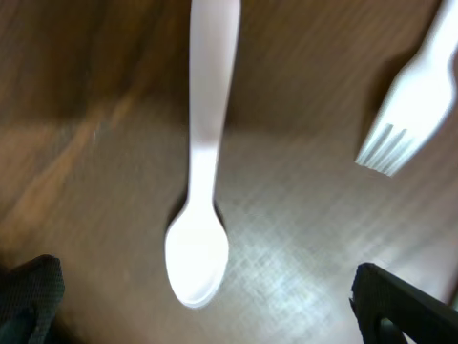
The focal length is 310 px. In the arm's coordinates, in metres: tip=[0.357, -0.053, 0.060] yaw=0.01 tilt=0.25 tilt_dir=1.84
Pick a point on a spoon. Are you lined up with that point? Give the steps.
Spoon: at (196, 237)
Spot straight below the gripper: (214, 211)
Offset right in the image: about -0.009 m
Offset up in the image: about -0.015 m
Image right, in the arm's axes = (cos(yaw), sin(yaw)) = (cos(0.01), sin(0.01)) = (1.000, 0.010)
Image up, in the arm's axes = (-sin(yaw), cos(yaw)) = (-0.010, 1.000)
Move = offset right * image right + offset up * image up = -0.009 * (1.000, 0.010) + (-0.015) * (-0.010, 1.000) = (-0.009, -0.015) m
Goal = tip + move = (0.357, -0.053) + (-0.009, -0.015) = (0.348, -0.068) m
Length of the move = sqrt((-0.009)^2 + (-0.015)^2) = 0.017 m
Lined up (within 0.02 m)? 0.017 < 0.02, so yes
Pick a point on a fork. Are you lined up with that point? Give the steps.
Fork: at (421, 96)
Spot straight below the gripper: (214, 211)
Offset right in the image: about 0.092 m
Offset up in the image: about 0.060 m
Image right, in the arm's axes = (cos(yaw), sin(yaw)) = (cos(0.01), sin(0.01)) = (1.000, 0.010)
Image up, in the arm's axes = (-sin(yaw), cos(yaw)) = (-0.010, 1.000)
Move = offset right * image right + offset up * image up = 0.092 * (1.000, 0.010) + 0.060 * (-0.010, 1.000) = (0.091, 0.061) m
Goal = tip + move = (0.357, -0.053) + (0.091, 0.061) = (0.448, 0.008) m
Length of the move = sqrt(0.091^2 + 0.061^2) = 0.110 m
Lined up (within 0.02 m)? 0.110 >= 0.02, so no
